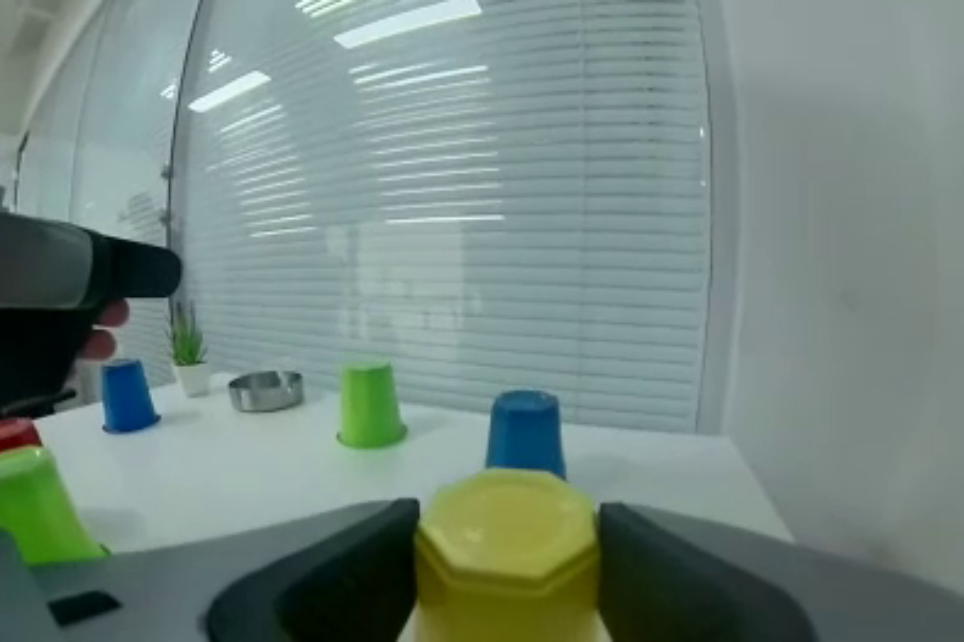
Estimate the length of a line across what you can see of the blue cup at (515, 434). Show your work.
True span ~ 4.7 cm
Opposite edges: (489, 434), (560, 434)
Span in the image = 560 - 489 = 71 px
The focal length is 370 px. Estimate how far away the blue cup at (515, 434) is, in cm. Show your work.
Distance from the camera = focal length * true span / span in the image = 370 * 4.7 / 71 = 24.5 cm
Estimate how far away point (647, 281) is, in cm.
41.9
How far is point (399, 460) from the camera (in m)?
0.318
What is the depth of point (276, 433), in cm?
34.9
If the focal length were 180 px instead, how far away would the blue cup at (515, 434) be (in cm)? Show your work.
Distance from the camera = focal length * true span / span in the image = 180 * 4.7 / 71 = 11.9 cm
